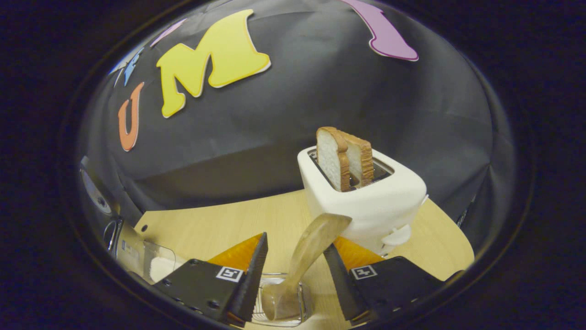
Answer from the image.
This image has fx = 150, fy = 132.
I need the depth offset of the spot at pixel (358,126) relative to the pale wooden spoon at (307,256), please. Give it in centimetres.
18.7 centimeters.
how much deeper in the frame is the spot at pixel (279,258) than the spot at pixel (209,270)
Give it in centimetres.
18.7 centimeters.
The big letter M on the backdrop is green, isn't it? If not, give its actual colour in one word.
Yellow
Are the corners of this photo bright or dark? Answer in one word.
Dark
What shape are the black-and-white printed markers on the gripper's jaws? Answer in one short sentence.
The markers are square.
